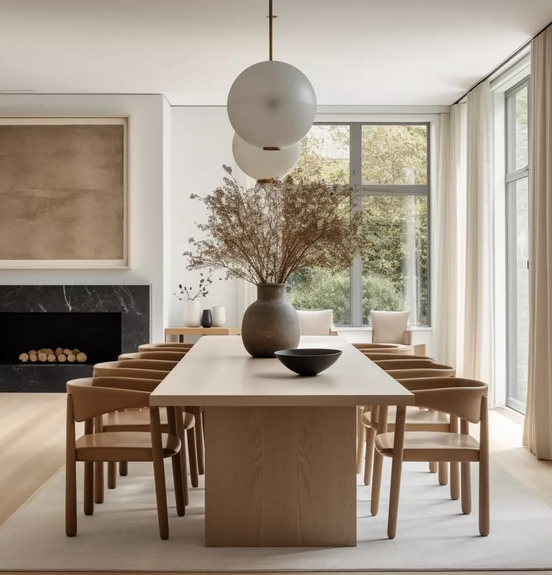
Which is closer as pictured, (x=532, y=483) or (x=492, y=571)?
(x=492, y=571)

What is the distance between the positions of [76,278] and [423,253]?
379 centimetres

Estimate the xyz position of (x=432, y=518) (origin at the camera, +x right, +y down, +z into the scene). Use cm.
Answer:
(74, 110, 317)

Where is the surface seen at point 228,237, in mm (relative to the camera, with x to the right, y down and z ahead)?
(-231, -244, 3225)

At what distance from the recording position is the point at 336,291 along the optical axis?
754 centimetres

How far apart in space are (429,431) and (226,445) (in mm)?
1192

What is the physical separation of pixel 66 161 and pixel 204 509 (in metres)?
4.57

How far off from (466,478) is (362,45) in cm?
360

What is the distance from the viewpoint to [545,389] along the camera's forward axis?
15.1ft

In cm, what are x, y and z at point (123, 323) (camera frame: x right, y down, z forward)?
(-155, 37, 675)

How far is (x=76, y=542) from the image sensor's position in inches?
112

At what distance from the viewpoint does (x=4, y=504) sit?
341 centimetres

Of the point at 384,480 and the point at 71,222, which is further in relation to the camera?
the point at 71,222

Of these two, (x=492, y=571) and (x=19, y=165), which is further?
(x=19, y=165)

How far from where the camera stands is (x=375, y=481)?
3186mm

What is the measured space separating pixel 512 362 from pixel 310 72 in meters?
3.21

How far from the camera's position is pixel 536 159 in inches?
187

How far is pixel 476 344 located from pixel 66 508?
4.31 m

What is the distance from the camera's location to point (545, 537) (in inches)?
116

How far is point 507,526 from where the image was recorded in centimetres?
305

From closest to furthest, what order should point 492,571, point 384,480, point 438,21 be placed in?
point 492,571 < point 384,480 < point 438,21

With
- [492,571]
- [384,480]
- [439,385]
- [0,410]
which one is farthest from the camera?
[0,410]

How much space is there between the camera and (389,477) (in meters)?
3.84
